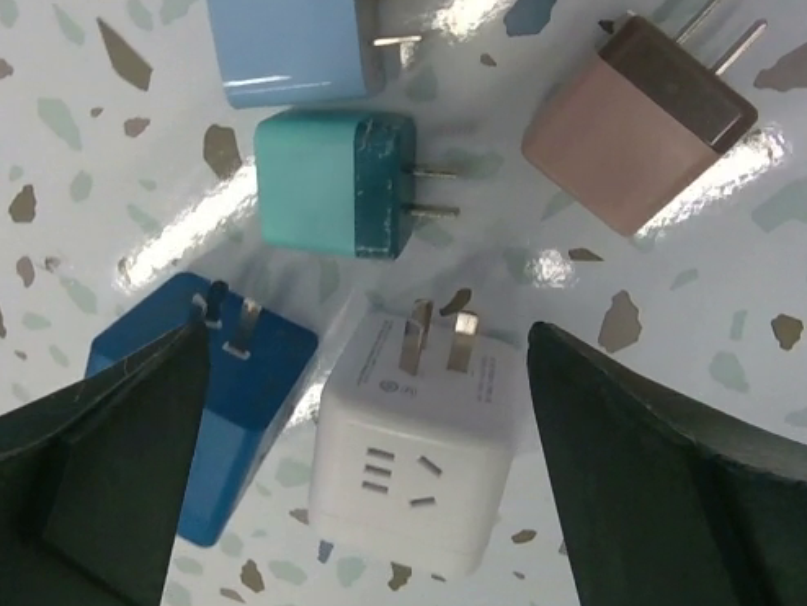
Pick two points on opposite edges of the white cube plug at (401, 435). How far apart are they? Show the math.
Real size ≈ 5.4 cm
Edges: (321, 413), (510, 466)
Apparent size = √((510 - 321)² + (466 - 413)²) = 196 px
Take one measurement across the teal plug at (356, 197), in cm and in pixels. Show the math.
Real size ≈ 4.3 cm
Edges: (356, 110), (356, 257)
Apparent size = 257 - 110 = 147 px
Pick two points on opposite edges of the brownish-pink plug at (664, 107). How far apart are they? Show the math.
Real size ≈ 4.0 cm
Edges: (601, 47), (718, 159)
Apparent size = √((718 - 601)² + (159 - 47)²) = 162 px
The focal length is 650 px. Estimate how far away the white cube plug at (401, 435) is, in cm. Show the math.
Distance from the camera = focal length × real size / apparent size = 650 × 5.4 / 196 = 17.9 cm
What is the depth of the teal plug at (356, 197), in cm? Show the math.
Distance from the camera = focal length × real size / apparent size = 650 × 4.3 / 147 = 19.0 cm
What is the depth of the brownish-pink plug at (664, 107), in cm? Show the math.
Distance from the camera = focal length × real size / apparent size = 650 × 4.0 / 162 = 16.0 cm
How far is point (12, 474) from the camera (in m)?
0.071
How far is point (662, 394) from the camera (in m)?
0.098
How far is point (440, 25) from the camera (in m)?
0.188
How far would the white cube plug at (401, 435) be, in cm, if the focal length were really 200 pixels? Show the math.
Distance from the camera = focal length × real size / apparent size = 200 × 5.4 / 196 = 5.5 cm
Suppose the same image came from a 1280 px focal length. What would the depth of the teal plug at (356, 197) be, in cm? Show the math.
Distance from the camera = focal length × real size / apparent size = 1280 × 4.3 / 147 = 37.4 cm
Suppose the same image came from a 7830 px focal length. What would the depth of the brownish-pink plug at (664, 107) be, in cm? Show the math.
Distance from the camera = focal length × real size / apparent size = 7830 × 4.0 / 162 = 193.3 cm
